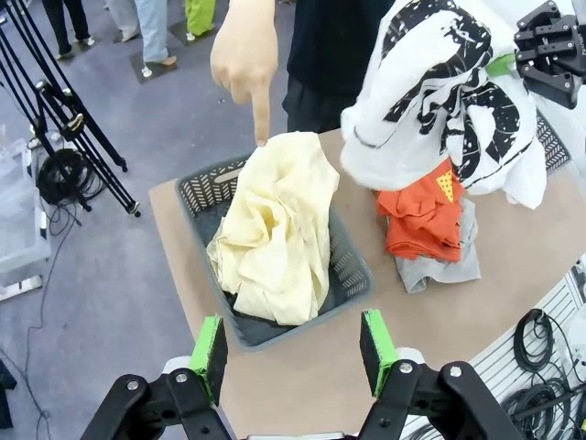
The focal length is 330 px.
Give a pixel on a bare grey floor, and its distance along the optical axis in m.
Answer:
(83,275), 1.386 m

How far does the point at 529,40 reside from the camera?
22.9 centimetres

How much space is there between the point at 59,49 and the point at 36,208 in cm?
153.6

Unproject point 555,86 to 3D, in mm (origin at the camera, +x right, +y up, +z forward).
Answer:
(226, 115, 200)

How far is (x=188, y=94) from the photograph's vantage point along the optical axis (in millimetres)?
1885

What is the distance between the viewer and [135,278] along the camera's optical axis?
4.648 ft

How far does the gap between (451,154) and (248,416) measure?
0.513 metres

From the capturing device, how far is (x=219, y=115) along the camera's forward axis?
1.830 metres

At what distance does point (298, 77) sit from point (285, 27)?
1.680 m

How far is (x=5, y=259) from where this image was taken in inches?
47.55

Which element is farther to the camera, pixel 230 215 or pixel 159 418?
pixel 230 215

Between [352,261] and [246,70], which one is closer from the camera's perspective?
[246,70]

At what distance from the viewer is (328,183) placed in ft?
1.778

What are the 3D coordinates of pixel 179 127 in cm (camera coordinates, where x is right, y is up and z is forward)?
(-64.4, 53.3, 177.6)

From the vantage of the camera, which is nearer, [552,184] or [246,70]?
[246,70]

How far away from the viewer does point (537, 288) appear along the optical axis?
641mm

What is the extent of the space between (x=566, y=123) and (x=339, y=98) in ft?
5.402

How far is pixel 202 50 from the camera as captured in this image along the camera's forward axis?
6.793 feet
